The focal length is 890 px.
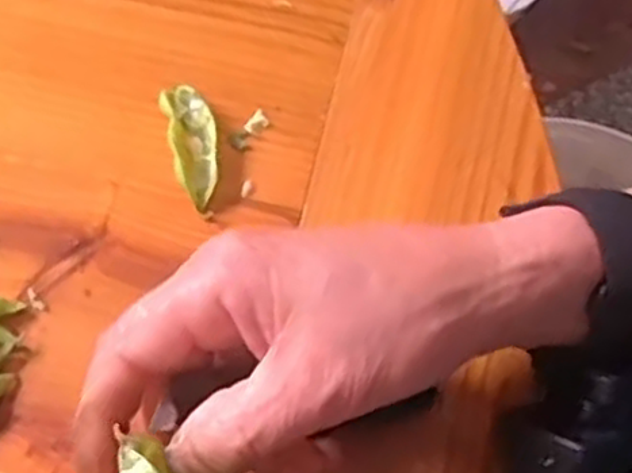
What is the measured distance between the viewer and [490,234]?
279 millimetres

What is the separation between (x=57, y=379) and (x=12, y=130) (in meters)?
0.11

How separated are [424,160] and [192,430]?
0.549 ft

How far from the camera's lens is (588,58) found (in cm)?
141.0

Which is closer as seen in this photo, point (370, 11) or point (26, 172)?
point (26, 172)

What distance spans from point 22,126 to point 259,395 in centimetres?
17.3

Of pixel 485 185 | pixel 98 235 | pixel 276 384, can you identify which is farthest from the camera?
pixel 485 185

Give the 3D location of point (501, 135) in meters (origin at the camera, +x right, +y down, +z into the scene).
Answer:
(0.075, -0.041, 0.390)

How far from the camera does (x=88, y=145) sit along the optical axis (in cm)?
35.6

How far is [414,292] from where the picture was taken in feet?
0.84

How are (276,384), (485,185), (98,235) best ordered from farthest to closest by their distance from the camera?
(485,185), (98,235), (276,384)

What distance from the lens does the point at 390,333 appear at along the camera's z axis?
254 millimetres

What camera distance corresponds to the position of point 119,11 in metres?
0.39

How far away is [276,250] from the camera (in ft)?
0.86

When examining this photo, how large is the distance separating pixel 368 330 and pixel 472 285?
0.03m

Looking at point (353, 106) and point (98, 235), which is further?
point (353, 106)

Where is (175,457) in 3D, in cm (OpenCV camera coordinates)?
(-4.2, 6.7, 26.1)

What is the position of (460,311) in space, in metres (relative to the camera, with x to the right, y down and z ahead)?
(0.041, 0.022, 0.261)

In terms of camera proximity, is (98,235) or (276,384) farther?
(98,235)

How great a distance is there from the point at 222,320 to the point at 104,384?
4.0 cm

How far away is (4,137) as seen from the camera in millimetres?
353

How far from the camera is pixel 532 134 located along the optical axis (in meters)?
0.39

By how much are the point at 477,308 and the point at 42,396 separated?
156 millimetres
